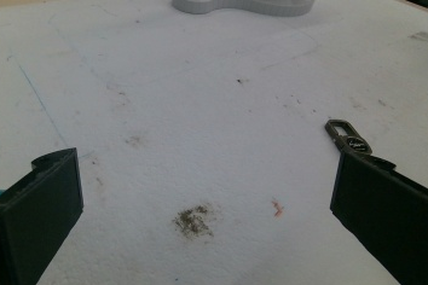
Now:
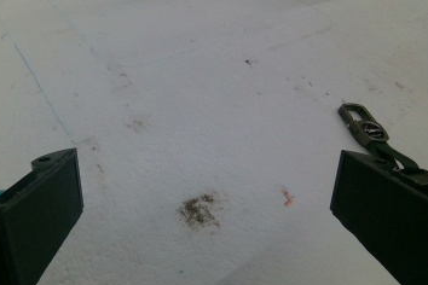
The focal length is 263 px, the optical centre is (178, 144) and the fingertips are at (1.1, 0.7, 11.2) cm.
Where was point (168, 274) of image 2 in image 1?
[164, 282]
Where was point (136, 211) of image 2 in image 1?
[133, 222]
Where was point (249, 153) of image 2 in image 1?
[241, 167]
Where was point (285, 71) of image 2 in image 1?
[275, 90]
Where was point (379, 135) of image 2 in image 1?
[363, 149]
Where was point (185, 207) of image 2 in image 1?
[180, 217]
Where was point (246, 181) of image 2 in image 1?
[238, 193]
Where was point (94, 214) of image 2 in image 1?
[94, 225]
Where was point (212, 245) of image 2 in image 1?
[206, 254]
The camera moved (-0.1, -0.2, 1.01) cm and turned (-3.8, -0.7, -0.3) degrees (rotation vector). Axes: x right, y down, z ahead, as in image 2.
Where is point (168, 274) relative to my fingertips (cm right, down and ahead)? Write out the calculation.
Match in image 1: (164, 282)
Lens distortion: small
Corrected for the turn = (164, 282) rotated by (3.8, 0.7, 0.3) degrees = (167, 260)
Parallax in y = 260 - 274 = -14 px
Pixels from centre = 260 - 144 = 116 px
Depth = (focal length · move down - pixels from centre · move ahead) / parallax = (263 · (-0.2) - 116 · 1.01) / (-14) = (-52.6 - 117.16) / (-14) = -169.76 / (-14) = 12.1 cm
Right of the camera = (x - centre x) · depth / focal length = (168 - 178) · 12.1 / 263 = -0.5 cm
Down from the camera = (y - centre y) · depth / focal length = (274 - 144) · 12.1 / 263 = 6.0 cm
From the fingertips = (right, down, depth) - fingertips = (-0.5, 6.0, 12.1) - (1.1, 0.7, 11.2) = (-1.6, 5.3, 0.9) cm
Is that point where the fingertips would close? no
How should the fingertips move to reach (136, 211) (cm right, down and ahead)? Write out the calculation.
Match in image 1: (133, 222)
Lens distortion: small
Corrected for the turn = (133, 222) rotated by (3.8, 0.7, 0.3) degrees = (137, 203)
Parallax in y = 203 - 211 = -8 px, too small to triangulate
Estimated depth ≈ 14.3 cm
Right of the camera = (x - centre x) · depth / focal length = (136 - 178) · 14.3 / 263 = -2.3 cm
Down from the camera = (y - centre y) · depth / focal length = (211 - 144) · 14.3 / 263 = 3.6 cm
From the fingertips = (right, down, depth) - fingertips = (-2.3, 3.6, 14.3) - (1.1, 0.7, 11.2) = (-3.4, 2.9, 3.1) cm
Is that point where the fingertips would close? no
